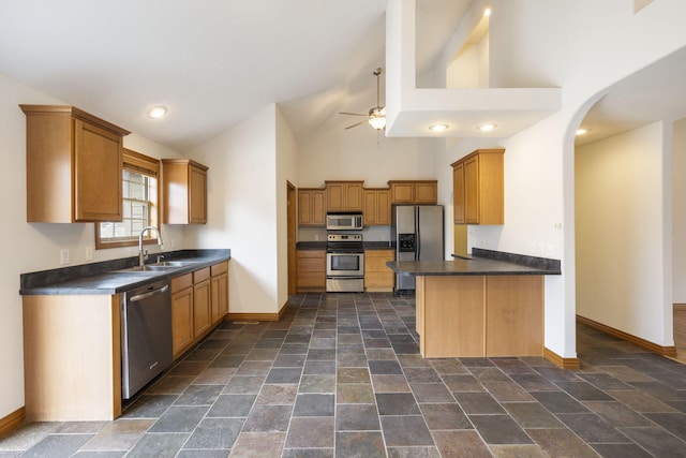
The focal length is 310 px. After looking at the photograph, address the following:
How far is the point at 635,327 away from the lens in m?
3.32

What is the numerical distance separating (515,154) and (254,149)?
3.26 metres

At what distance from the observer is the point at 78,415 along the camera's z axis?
2.10 meters

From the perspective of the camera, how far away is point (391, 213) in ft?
21.3

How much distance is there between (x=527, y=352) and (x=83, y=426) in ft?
12.3

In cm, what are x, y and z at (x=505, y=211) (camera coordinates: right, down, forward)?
(197, -21, 373)

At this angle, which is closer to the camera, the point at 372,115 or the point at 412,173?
the point at 372,115

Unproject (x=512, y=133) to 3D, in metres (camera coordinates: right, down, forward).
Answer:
(1.92, -1.08, 3.47)

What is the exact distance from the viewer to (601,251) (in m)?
3.71

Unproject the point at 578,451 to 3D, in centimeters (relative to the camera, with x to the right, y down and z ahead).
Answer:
(135, 127, 176)

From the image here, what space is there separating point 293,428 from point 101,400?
1340mm

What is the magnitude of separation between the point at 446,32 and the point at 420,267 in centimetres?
423

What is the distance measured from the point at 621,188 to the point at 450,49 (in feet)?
11.4

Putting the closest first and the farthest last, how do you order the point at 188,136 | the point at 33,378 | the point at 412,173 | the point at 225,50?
the point at 33,378 → the point at 225,50 → the point at 188,136 → the point at 412,173

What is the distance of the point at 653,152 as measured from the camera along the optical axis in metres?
3.11

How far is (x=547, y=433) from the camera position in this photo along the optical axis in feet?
6.25

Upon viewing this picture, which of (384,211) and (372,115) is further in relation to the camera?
(384,211)

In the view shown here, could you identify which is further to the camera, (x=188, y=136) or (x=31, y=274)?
(x=188, y=136)

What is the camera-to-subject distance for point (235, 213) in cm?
423

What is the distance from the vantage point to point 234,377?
268 centimetres

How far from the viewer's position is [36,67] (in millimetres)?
2051

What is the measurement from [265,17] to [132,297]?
8.23ft

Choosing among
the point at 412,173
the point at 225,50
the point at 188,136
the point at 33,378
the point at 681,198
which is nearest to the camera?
the point at 33,378
